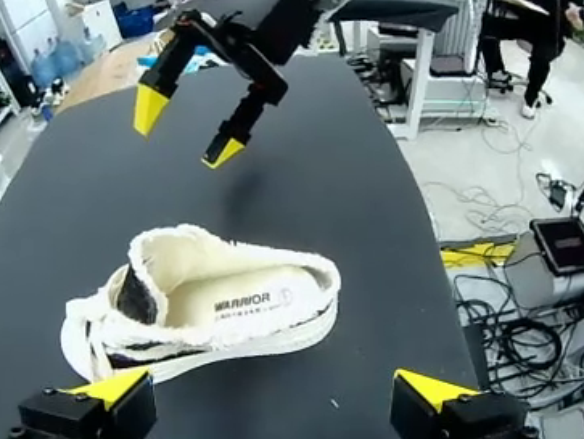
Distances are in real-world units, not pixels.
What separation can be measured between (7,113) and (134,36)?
1.674m

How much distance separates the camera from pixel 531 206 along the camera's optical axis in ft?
4.482

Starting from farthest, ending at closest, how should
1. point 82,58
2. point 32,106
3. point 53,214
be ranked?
point 82,58 > point 32,106 > point 53,214

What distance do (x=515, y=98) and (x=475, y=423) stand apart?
8.822ft

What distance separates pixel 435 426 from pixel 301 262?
21.8cm

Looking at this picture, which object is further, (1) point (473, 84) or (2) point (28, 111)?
(2) point (28, 111)

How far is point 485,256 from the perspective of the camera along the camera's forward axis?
3.737 feet

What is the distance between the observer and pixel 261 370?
270 millimetres

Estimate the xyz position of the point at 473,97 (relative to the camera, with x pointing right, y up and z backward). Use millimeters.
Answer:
(998, 695, -1601)

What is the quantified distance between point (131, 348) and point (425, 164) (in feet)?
5.215

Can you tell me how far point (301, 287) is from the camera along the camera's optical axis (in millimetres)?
294

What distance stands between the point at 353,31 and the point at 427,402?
2.376 m

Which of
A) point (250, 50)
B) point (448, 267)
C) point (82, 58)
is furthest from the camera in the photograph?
point (82, 58)

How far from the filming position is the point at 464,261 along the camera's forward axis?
113.3 cm

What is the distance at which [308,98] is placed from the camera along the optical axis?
53.7 centimetres

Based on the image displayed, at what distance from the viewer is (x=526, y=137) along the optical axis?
1.711 meters

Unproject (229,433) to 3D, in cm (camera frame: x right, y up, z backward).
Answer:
(-5.0, -17.4, -23.5)

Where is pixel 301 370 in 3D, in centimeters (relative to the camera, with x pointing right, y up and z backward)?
(0.9, -12.7, -26.8)

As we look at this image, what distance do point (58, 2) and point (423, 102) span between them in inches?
158.99

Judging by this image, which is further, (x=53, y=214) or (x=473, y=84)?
(x=473, y=84)

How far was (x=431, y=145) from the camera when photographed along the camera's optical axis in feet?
5.448

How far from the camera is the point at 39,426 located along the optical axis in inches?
2.10

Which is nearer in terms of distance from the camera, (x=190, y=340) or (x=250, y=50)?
(x=190, y=340)
